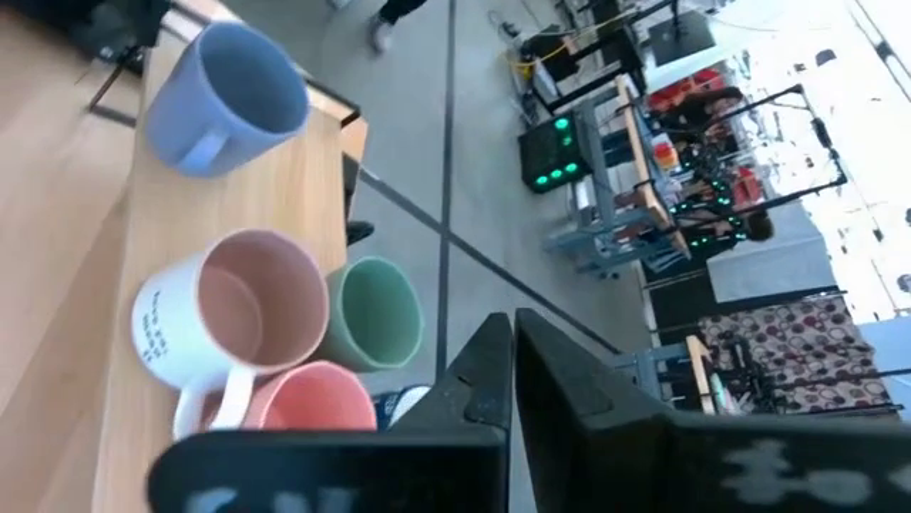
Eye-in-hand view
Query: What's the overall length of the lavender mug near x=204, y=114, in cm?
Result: Approx. 12.4 cm.
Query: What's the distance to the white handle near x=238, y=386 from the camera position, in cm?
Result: Approx. 26.2 cm.
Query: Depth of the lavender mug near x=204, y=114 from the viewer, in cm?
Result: Approx. 31.0 cm.
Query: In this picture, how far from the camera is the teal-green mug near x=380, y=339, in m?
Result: Approx. 0.382 m.
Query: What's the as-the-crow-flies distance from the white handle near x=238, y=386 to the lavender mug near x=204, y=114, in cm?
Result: Approx. 18.3 cm.
